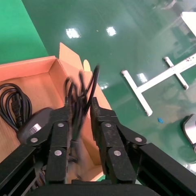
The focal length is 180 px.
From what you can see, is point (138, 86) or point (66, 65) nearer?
point (66, 65)

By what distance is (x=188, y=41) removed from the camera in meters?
3.03

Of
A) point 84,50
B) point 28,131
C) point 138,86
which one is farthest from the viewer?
point 138,86

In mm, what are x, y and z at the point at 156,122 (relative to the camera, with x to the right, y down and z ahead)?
(504, 220, 1672)

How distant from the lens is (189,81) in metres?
2.46

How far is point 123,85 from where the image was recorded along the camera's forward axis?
1.61 m

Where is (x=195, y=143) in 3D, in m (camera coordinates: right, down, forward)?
(0.887, 0.425, 1.789)

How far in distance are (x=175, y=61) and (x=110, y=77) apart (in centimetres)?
126.4

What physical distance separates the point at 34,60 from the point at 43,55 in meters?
0.09

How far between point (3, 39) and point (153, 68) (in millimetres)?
1872

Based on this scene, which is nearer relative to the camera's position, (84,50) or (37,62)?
(37,62)

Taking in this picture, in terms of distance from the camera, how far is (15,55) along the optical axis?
0.35 m

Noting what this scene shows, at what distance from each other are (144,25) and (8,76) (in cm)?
243.0

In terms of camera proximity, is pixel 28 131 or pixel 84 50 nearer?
pixel 28 131

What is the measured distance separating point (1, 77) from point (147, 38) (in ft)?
7.41

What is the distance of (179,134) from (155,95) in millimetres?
427

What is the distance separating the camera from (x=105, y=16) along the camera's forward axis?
1.96 m

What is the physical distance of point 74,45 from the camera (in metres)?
1.45

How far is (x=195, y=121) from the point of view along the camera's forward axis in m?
1.81

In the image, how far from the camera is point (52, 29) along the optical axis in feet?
4.56

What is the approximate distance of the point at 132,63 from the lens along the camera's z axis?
1.85 meters

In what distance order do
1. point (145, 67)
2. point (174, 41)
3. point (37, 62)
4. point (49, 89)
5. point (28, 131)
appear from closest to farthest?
point (28, 131) < point (37, 62) < point (49, 89) < point (145, 67) < point (174, 41)

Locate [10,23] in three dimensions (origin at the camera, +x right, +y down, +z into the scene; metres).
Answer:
(-0.199, -0.172, 0.381)
